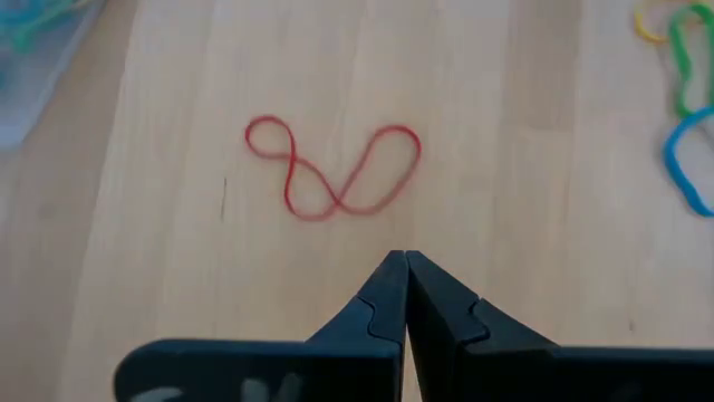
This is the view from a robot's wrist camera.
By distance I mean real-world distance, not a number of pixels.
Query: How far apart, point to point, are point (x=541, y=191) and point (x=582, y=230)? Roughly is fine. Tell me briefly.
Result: approx 0.03 meters
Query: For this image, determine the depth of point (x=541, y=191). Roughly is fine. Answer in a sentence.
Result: It's about 0.22 meters away.
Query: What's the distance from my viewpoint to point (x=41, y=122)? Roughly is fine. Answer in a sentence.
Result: That's 0.21 meters.
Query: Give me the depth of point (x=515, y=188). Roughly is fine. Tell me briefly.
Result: Roughly 0.22 meters from the viewpoint.
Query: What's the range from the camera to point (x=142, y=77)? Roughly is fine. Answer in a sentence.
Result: The camera is 0.22 meters from point (x=142, y=77).
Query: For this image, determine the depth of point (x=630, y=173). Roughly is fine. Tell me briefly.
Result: Depth: 0.22 meters.
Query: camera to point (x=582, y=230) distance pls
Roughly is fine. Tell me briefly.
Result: Maybe 0.22 meters.
